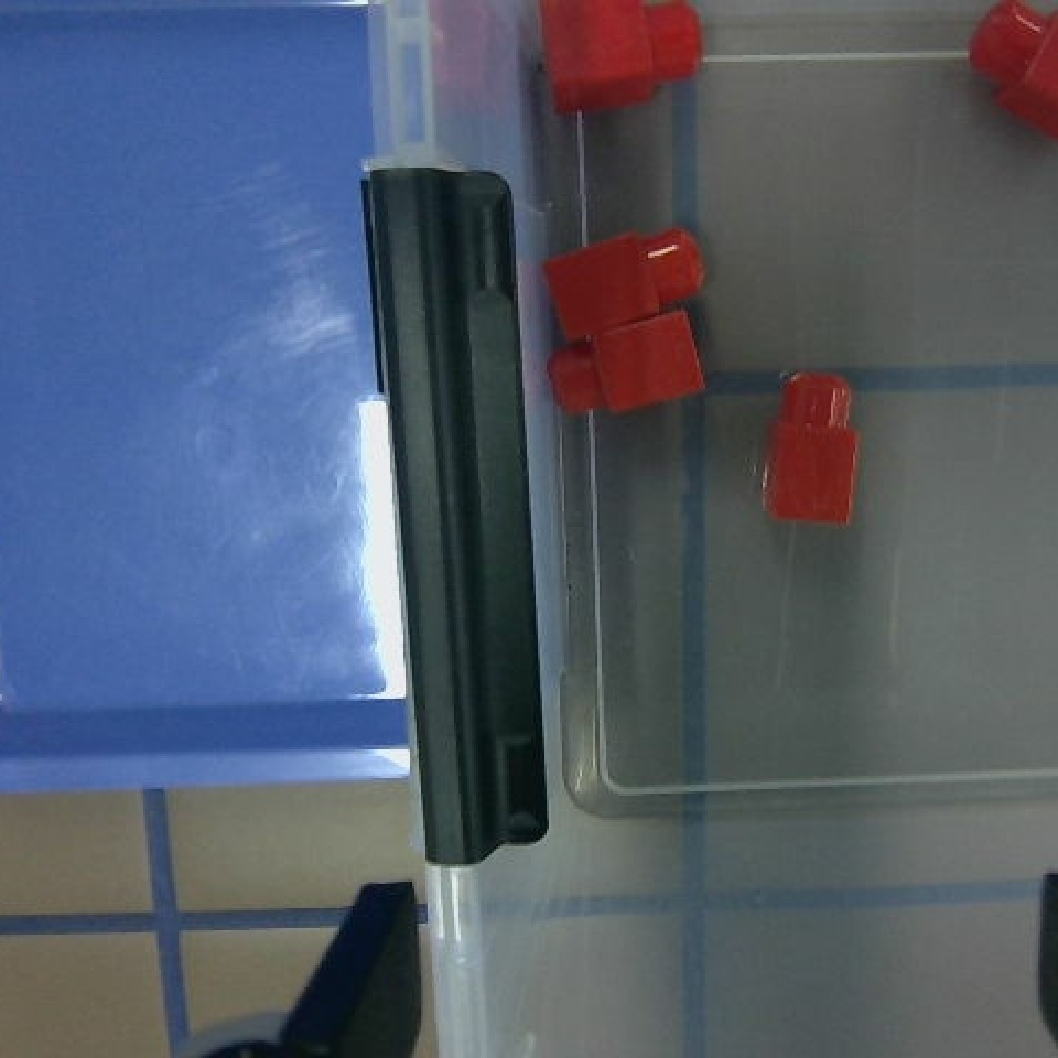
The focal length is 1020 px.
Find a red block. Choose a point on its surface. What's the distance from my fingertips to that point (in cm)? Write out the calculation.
Where the fingertips would meet: pixel (722, 899), depth ~ 16.0 cm
Red block: pixel (810, 468), depth ~ 39.4 cm
Forward = object depth - fingertip depth = 39.4 - 16.0 = 23.4 cm
Right of the fingertips ~ 5.2 cm
Down from the fingertips ~ -8.2 cm
Total distance = sqrt(forward**2 + right**2 + down**2) = sqrt(23.4**2 + 5.2**2 + (-8.2)**2) = 25.3 cm
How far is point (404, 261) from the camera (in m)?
0.244
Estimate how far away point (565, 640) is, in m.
0.443
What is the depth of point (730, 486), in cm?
43.5
